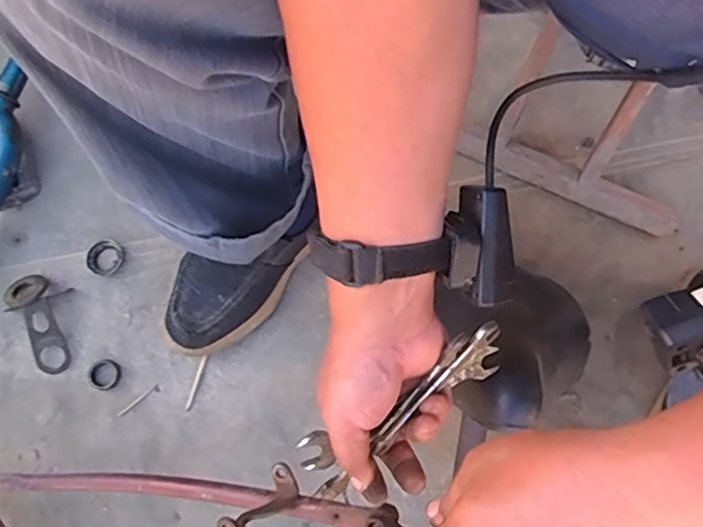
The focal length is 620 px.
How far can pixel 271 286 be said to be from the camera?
65.5cm

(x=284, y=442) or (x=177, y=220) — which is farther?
(x=284, y=442)

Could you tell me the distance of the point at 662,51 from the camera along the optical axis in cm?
28.5

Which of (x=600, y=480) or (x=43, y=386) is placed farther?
(x=43, y=386)

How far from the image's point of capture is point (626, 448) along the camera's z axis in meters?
0.233

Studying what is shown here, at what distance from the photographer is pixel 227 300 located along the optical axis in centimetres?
62.6

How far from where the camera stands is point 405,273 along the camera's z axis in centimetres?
35.0

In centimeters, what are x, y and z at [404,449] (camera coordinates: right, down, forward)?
(3.7, 13.0, 42.9)

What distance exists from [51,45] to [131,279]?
413 millimetres

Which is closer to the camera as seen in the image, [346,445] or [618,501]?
[618,501]

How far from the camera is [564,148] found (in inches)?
28.56

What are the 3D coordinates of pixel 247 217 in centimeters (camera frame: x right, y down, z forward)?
(-8.7, -3.9, 51.9)

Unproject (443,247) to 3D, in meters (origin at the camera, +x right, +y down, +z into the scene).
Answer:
(0.053, -0.009, 0.352)

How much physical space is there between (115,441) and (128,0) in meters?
0.499

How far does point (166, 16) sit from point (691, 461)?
0.926ft

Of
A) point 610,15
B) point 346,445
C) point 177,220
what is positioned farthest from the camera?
point 177,220

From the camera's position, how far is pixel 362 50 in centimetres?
27.7

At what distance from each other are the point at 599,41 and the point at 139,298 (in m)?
0.530

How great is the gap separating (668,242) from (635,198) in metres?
0.068

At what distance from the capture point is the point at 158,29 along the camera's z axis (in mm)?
284

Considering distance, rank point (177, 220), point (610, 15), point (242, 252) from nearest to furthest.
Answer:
point (610, 15)
point (177, 220)
point (242, 252)

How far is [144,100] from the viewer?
0.349 metres

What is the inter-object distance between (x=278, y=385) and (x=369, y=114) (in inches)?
16.70
